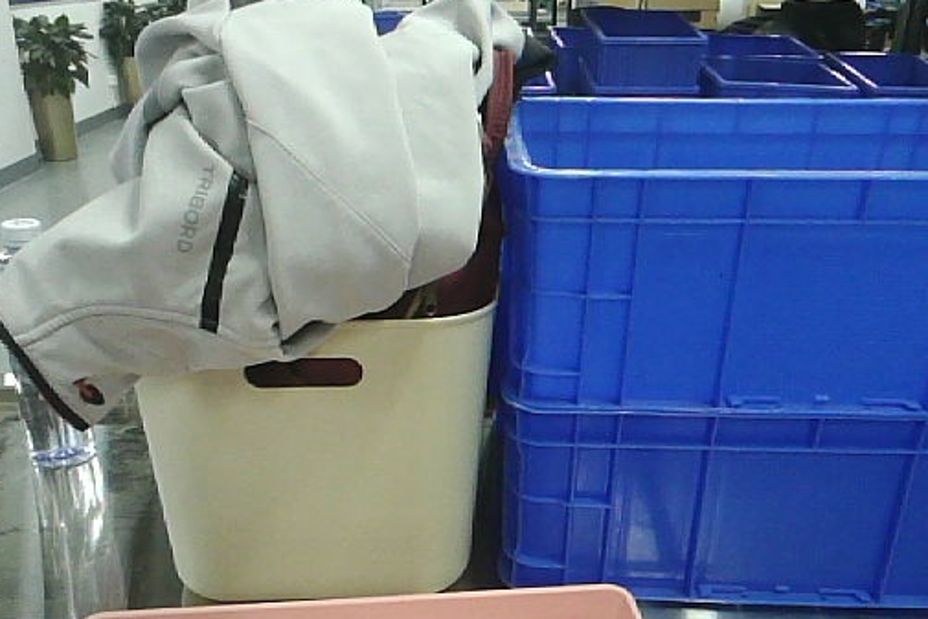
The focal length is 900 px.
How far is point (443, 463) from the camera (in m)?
0.631
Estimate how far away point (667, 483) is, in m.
0.645
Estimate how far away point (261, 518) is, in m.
0.640
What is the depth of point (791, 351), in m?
0.601
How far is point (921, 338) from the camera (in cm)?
58.9
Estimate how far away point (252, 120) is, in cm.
46.0
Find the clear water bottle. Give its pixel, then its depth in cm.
(59, 441), 86.7 cm
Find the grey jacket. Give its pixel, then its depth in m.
(283, 169), 0.459 m
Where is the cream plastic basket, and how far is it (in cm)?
(348, 463), 62.6 cm
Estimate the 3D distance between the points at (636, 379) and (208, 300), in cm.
28.8
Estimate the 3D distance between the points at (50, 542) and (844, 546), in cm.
64.0
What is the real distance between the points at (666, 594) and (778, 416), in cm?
16.2
